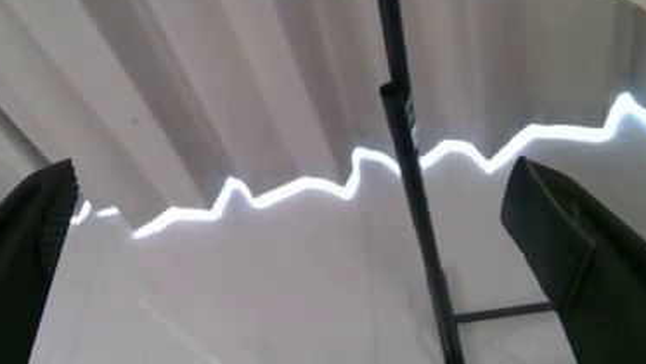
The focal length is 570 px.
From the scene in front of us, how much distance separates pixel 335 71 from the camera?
1347 millimetres

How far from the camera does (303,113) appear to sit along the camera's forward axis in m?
1.385

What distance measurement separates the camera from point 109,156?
4.841ft

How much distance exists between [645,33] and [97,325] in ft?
4.665

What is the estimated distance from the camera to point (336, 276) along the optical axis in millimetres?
1362

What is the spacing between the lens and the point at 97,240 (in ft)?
5.142

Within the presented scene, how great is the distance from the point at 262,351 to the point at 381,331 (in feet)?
0.898

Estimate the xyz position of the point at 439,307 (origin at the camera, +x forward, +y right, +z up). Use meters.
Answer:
(1.026, 0.200, -0.221)

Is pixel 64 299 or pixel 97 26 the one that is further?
pixel 64 299

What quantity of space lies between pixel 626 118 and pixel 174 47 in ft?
3.526

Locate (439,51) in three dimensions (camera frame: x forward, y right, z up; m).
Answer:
(1.312, 0.253, 0.292)

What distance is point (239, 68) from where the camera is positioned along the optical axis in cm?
130.0

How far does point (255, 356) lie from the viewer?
128.5 centimetres

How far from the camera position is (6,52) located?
3.908 feet

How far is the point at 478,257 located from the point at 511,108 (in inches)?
14.79

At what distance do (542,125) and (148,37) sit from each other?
98.0cm

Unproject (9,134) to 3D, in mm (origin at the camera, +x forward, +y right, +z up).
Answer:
(1452, -858, 132)

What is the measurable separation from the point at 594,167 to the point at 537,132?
0.153 metres

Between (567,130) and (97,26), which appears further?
(567,130)

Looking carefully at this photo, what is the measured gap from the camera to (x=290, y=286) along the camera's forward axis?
136.9 centimetres
